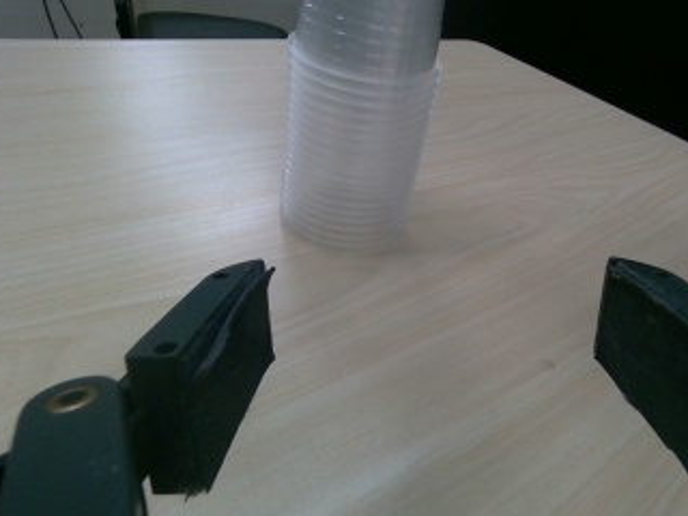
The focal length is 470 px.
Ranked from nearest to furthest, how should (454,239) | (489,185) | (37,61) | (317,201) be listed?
(317,201)
(454,239)
(489,185)
(37,61)

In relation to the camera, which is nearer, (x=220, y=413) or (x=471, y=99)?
(x=220, y=413)

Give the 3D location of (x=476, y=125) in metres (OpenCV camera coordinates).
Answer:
(0.118, -0.118, 0.407)

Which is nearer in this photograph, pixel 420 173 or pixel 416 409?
pixel 416 409

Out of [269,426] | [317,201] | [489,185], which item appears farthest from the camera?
[489,185]

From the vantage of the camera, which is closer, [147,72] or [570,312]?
[570,312]

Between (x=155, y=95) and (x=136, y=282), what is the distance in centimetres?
20.7

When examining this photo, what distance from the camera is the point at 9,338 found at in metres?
0.186

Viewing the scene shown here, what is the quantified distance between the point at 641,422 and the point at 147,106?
35.9 centimetres

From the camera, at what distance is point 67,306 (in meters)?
0.200

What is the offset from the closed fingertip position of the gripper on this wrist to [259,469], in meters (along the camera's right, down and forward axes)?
(-0.048, 0.062, 0.044)

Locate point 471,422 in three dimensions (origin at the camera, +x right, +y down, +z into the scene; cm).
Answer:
(5.0, 6.4, 17.7)

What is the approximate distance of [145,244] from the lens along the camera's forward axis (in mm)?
235

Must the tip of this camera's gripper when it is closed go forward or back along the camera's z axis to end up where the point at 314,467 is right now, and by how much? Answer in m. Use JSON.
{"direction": "forward", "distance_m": 0.046}

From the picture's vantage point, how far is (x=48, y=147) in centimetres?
29.0

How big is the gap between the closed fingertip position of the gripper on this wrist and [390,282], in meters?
0.122

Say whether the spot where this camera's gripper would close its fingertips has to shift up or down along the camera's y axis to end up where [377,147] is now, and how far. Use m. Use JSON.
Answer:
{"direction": "up", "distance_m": 0.057}

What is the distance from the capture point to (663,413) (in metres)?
0.073

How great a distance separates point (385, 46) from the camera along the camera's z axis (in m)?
0.186

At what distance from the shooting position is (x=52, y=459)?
5.6 centimetres

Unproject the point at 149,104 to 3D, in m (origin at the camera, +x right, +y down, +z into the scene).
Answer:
(-0.139, -0.111, 0.351)

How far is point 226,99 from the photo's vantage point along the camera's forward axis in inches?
14.82

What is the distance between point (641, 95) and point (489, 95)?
40.8 centimetres

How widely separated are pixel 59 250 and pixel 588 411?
244 mm

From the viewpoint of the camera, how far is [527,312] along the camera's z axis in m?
0.228

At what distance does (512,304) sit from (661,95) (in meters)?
0.663

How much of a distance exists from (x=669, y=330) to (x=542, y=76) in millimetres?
580
